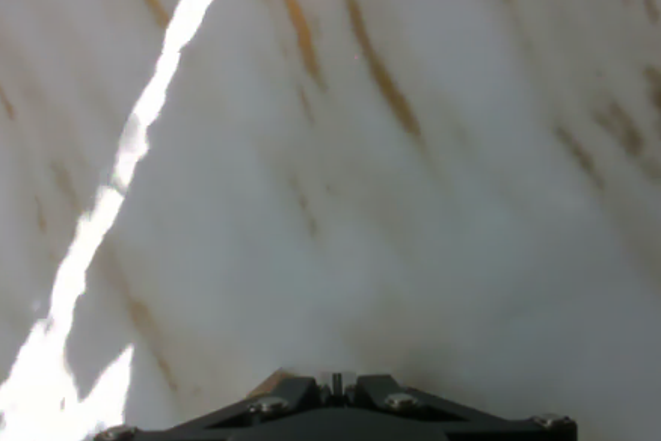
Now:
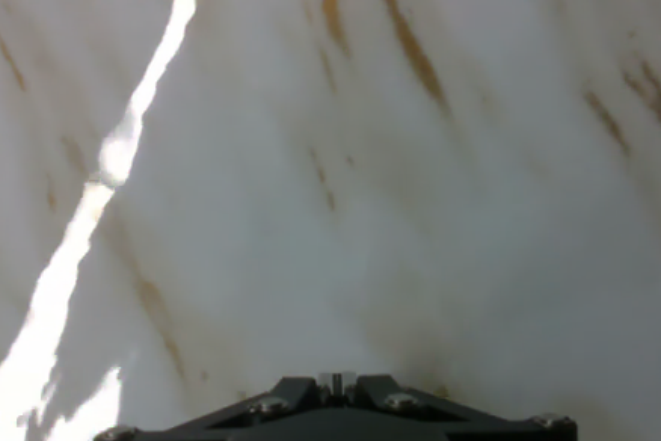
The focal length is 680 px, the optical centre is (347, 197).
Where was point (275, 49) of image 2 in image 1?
[257, 81]
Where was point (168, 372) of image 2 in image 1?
[158, 389]
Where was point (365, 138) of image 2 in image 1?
[345, 169]
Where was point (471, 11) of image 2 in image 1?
[446, 48]
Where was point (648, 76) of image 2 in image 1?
[615, 114]
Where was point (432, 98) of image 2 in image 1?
[408, 132]
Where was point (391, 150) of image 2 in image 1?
[369, 181]
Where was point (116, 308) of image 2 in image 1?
[108, 328]
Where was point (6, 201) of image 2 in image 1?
[0, 224]
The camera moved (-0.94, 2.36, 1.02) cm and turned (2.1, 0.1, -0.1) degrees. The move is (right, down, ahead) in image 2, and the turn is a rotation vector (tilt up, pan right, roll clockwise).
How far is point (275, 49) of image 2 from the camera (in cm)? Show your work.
Same point in image 1: (257, 81)
Lens distortion: small
With the camera's turn undone = (257, 81) rotated by (-2.1, -0.1, 0.1) degrees = (256, 106)
Disparity in y = 106 − 49 = 57 px
Pixels from centre = 106 − 197 = -91 px
Depth = (focal length × move down − pixels from centre × move ahead) / disparity = (680 × 2.36 − (-91) × 1.02) / 57 = (1604.8 − (-92.82)) / 57 = 1697.62 / 57 = 29.8 cm
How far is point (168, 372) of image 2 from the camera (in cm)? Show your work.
Same point in image 1: (158, 389)
Lens distortion: small
With the camera's turn undone = (158, 389) rotated by (-2.1, -0.1, 0.1) degrees = (154, 416)
Disparity in y = 416 − 372 = 44 px
Pixels from centre = 416 − 197 = 219 px
Depth = (focal length × move down − pixels from centre × move ahead) / disparity = (680 × 2.36 − 219 × 1.02) / 44 = (1604.8 − 223.38) / 44 = 1381.42 / 44 = 31.4 cm
